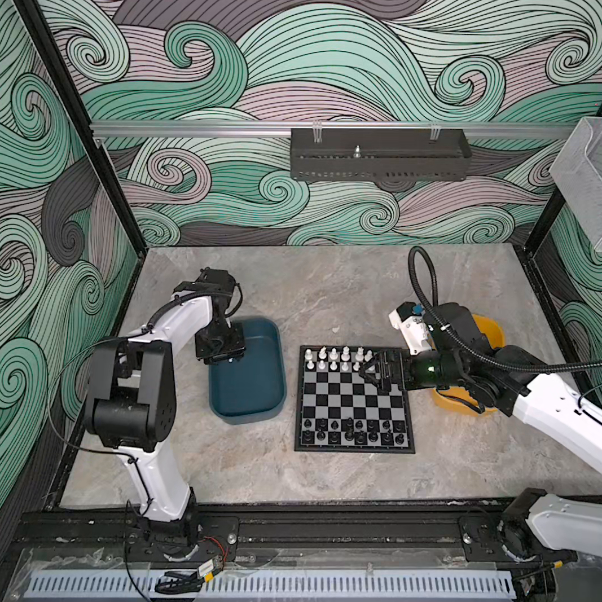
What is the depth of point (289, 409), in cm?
91.9
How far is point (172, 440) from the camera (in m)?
0.870
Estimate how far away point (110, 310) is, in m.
1.112
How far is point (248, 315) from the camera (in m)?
1.082
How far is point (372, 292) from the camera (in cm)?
114.2
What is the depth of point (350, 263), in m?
1.218
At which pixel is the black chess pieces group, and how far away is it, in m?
(346, 430), 0.850 m
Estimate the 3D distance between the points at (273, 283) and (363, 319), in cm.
27.2
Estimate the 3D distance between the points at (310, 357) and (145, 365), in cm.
51.4
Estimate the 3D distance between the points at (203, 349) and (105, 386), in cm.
34.9
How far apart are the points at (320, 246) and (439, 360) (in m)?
0.692
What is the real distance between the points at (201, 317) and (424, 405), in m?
0.552
